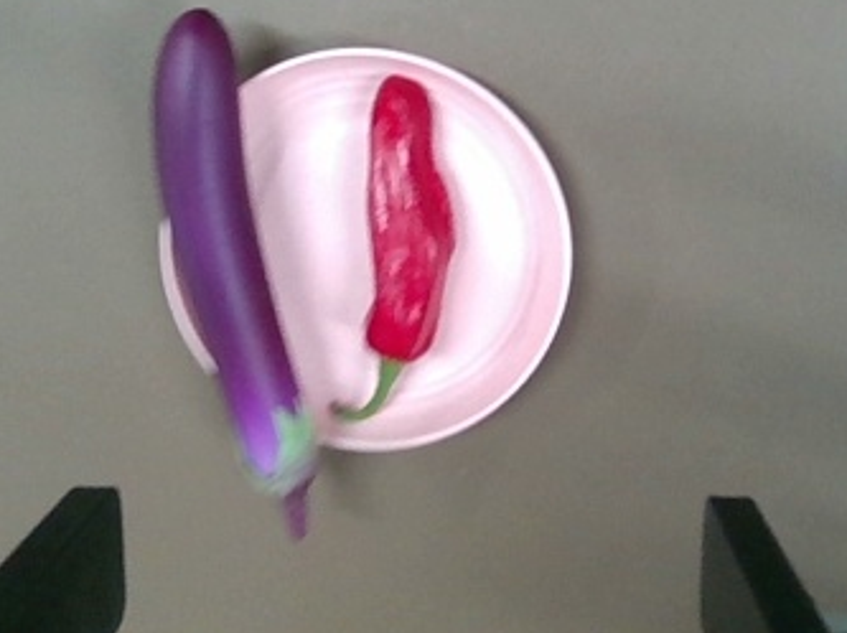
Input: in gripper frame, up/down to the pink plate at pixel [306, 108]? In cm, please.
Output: up by 7.0
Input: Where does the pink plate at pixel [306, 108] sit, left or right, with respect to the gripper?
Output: left
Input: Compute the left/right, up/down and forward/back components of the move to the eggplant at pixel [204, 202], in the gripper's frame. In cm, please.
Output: left by 10.9 / up by 2.9 / forward by 27.1
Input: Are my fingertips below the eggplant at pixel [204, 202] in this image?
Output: yes
